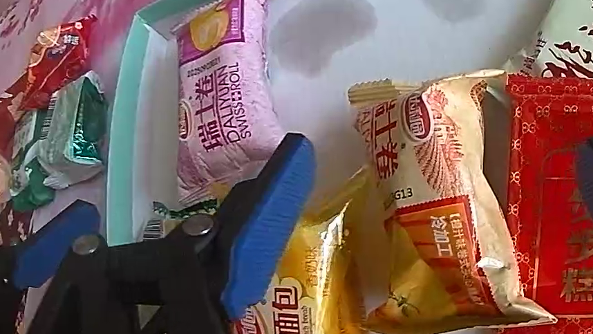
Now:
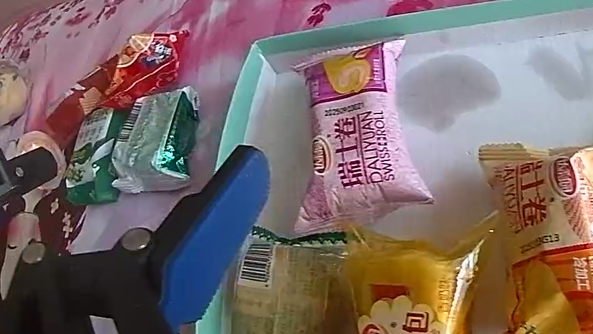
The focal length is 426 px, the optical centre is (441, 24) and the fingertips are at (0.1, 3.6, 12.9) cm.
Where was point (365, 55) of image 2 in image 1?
[225, 6]
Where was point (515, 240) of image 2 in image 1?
[379, 195]
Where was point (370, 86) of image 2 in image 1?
[227, 38]
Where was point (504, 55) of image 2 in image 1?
out of view
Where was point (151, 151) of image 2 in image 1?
[63, 143]
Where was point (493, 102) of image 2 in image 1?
[369, 35]
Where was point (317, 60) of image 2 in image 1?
[189, 19]
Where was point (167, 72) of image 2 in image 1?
[72, 60]
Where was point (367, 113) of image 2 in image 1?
[223, 67]
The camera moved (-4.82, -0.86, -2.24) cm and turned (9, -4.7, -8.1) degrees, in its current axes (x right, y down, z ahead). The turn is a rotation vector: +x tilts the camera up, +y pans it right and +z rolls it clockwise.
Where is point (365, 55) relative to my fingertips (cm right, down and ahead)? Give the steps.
Match in image 1: (225, 6)
Lens distortion: too large to triangulate
Depth ≈ 21.3 cm
Right of the camera = (x - centre x) * depth / focal length = (365 - 441) * 21.3 / 426 = -3.8 cm
Down from the camera = (y - centre y) * depth / focal length = (55 - 24) * 21.3 / 426 = 1.6 cm
From the fingertips = (right, down, depth) - fingertips = (-3.8, 1.6, 21.3) - (0.1, 3.6, 12.9) = (-3.9, -2.0, 8.4) cm
Would closing now pinch that exact spot? no
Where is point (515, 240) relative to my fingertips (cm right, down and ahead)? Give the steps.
Match in image 1: (379, 195)
Lens distortion: too large to triangulate
Depth ≈ 14.5 cm
Right of the camera ≈ 2.8 cm
Down from the camera ≈ 8.2 cm
From the fingertips = (right, down, depth) - fingertips = (2.8, 8.2, 14.5) - (0.1, 3.6, 12.9) = (2.7, 4.6, 1.6) cm
Would closing now pinch that exact spot? no
